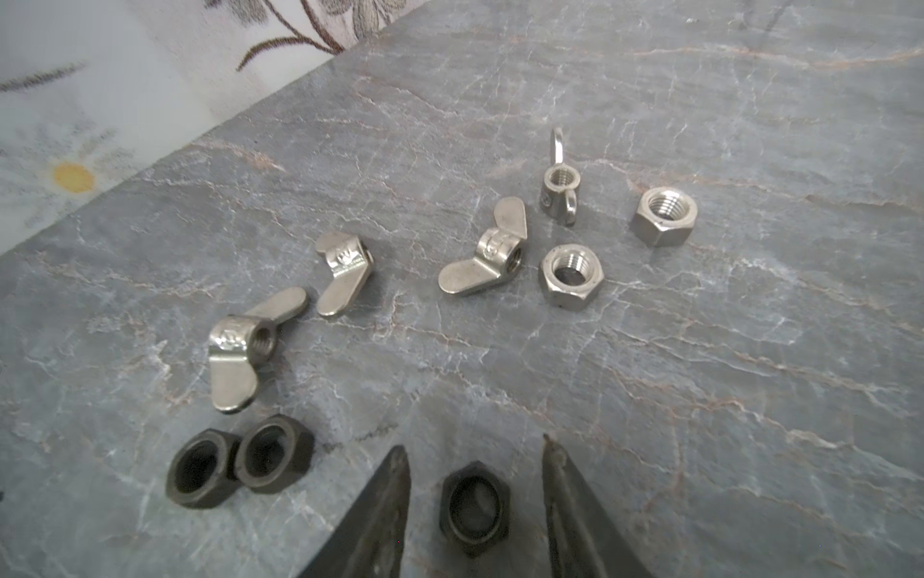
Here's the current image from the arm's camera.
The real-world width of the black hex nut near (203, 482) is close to 0.022 m.
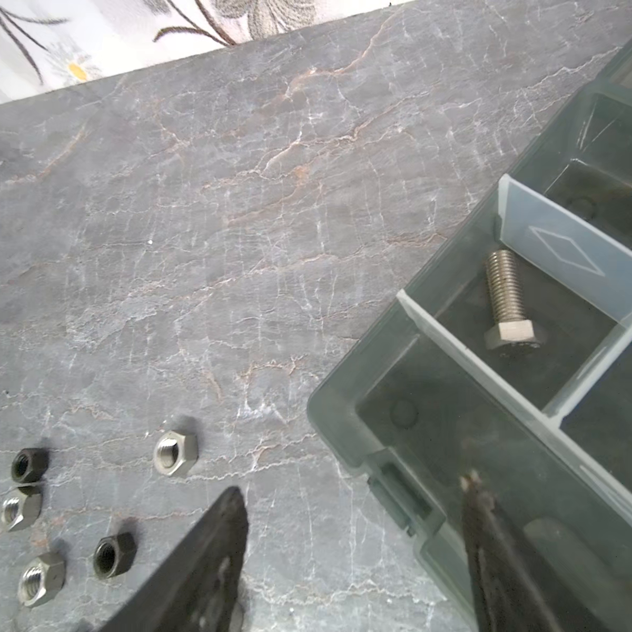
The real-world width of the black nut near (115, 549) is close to 0.027 m.
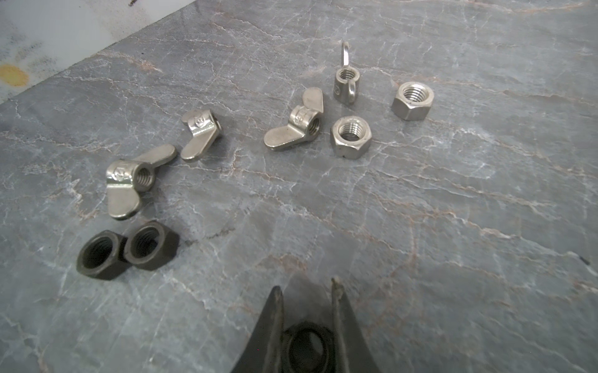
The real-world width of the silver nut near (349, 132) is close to 0.025 m.
